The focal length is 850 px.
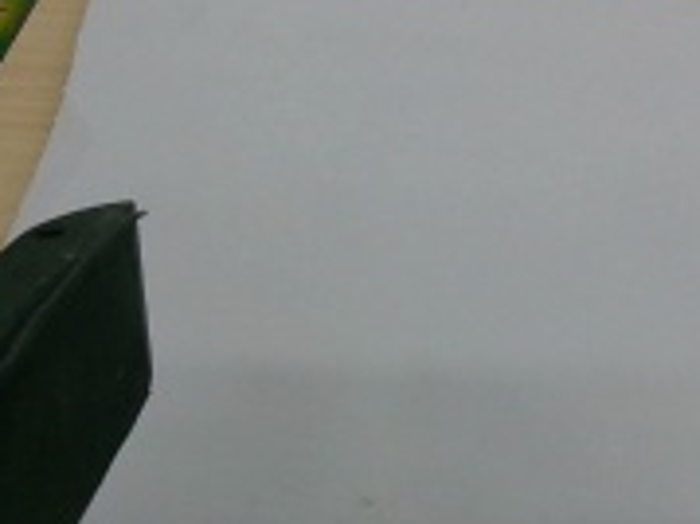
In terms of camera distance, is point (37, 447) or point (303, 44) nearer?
point (37, 447)

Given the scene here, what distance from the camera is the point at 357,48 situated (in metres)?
0.32

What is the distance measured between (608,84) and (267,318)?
0.561 feet

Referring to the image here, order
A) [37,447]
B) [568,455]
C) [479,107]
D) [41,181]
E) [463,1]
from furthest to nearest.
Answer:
[463,1]
[479,107]
[41,181]
[568,455]
[37,447]

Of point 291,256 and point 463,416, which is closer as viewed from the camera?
point 463,416

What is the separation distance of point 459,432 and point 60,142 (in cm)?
15.5

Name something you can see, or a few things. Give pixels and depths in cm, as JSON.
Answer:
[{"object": "pale table cover", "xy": [604, 224], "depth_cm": 25.7}]

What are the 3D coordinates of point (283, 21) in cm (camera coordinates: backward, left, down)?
(-33.0, 2.6, -9.5)

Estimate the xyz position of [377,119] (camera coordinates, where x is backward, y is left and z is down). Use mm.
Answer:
(-289, -10, -49)

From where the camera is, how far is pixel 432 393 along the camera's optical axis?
0.21 m

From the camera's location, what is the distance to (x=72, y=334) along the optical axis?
0.08 meters

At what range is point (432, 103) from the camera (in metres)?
0.30

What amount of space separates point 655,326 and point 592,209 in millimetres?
48

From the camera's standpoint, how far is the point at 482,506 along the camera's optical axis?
0.19 meters

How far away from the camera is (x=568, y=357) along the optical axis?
0.22m

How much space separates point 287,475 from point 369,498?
19mm

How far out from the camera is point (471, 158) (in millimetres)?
277

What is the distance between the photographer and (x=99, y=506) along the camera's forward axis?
0.18 metres
